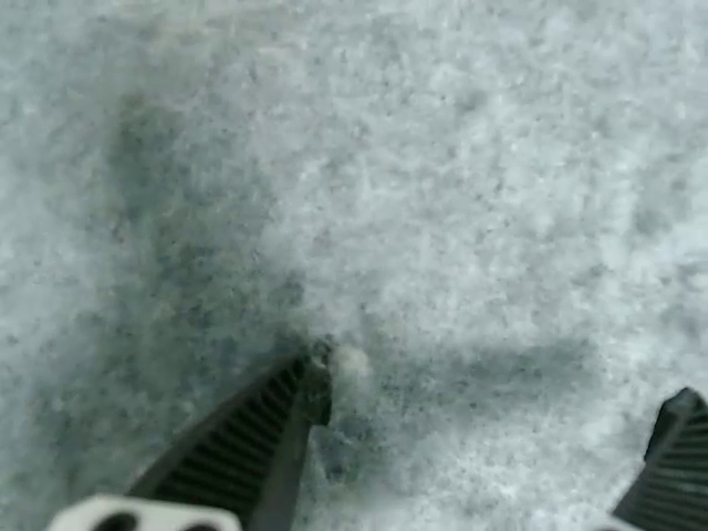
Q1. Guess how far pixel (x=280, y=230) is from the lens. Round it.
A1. 0.14 meters.

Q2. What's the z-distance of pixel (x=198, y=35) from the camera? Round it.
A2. 0.15 meters.

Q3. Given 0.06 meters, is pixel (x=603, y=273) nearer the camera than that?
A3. No.

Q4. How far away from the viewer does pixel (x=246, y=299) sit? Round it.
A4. 0.14 meters.

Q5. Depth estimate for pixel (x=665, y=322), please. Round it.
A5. 0.13 meters.

